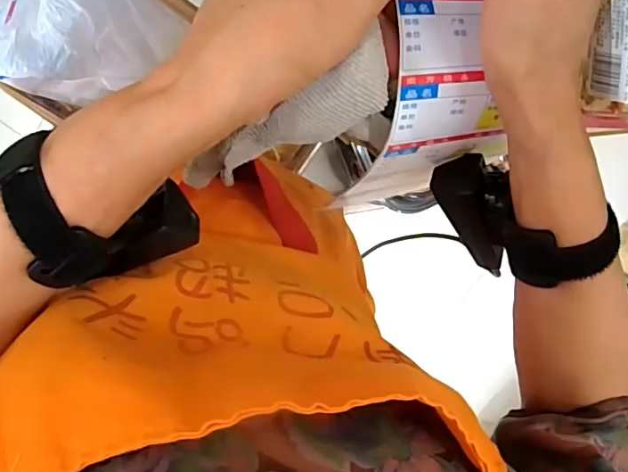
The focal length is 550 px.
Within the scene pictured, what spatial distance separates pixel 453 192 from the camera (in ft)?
0.983

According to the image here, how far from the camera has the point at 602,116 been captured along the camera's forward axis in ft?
1.072

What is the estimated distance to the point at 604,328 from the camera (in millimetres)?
259

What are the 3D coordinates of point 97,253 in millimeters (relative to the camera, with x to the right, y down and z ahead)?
(-90, 7, 216)

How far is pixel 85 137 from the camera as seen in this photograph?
18.2 cm

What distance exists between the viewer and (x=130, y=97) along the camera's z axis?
18.3 centimetres

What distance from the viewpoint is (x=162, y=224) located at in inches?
9.75

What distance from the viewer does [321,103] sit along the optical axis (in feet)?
0.711

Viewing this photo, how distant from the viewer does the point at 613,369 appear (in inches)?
10.59

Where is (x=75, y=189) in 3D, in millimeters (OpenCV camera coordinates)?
(-88, -18, 189)

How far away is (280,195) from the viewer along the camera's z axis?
389 millimetres
